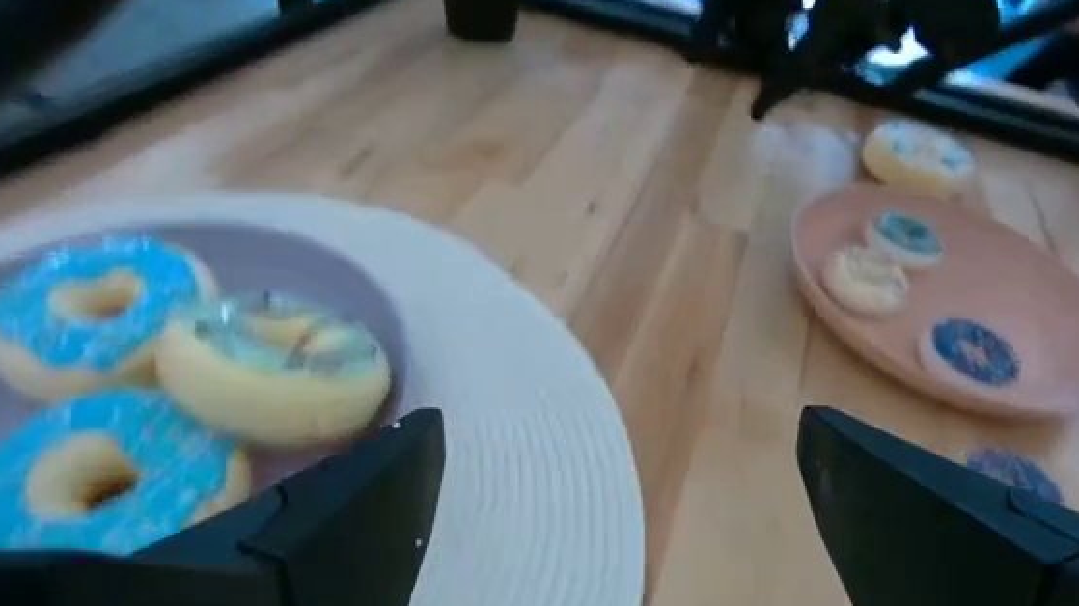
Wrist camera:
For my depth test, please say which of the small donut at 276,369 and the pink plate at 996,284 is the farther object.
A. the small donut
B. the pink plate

B. the pink plate

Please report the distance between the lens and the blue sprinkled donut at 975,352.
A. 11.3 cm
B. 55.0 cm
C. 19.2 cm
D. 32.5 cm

D. 32.5 cm

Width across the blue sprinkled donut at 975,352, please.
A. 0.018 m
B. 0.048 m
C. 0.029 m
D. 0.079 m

B. 0.048 m

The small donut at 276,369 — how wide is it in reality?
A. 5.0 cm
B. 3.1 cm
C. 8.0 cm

C. 8.0 cm

